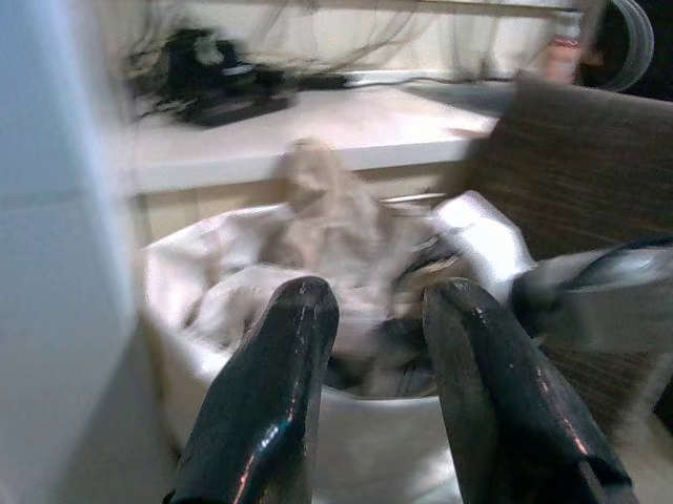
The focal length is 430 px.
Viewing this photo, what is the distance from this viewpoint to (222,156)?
52.4cm

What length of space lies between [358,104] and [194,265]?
486 mm

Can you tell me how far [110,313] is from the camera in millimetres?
321

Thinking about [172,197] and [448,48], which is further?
[448,48]

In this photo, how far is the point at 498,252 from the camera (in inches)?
11.76

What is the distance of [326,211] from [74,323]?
32.3 cm

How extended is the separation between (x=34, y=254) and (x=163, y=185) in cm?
24.8

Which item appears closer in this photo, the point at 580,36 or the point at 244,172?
the point at 244,172

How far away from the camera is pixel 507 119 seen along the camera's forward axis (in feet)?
2.009

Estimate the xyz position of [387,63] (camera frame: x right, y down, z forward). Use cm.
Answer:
(10.8, -43.7, 98.7)

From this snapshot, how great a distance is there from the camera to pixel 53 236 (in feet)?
0.902

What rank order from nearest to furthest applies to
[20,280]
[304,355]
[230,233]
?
[304,355] < [20,280] < [230,233]

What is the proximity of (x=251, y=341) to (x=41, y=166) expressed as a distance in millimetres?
252

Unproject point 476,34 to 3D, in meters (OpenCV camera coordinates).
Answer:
(0.329, -0.528, 1.027)

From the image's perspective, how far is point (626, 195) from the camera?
494 mm

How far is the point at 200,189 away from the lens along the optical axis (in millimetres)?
529

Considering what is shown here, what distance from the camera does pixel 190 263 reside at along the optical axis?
0.458 m

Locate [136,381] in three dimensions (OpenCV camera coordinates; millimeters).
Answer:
(-174, 111, 364)

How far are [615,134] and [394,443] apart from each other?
0.442 m

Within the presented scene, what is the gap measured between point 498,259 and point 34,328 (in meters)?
0.327

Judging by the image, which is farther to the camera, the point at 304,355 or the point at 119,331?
the point at 119,331

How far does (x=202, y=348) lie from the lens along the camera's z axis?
324mm

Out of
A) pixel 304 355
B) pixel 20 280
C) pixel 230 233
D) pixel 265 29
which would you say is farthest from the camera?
pixel 265 29
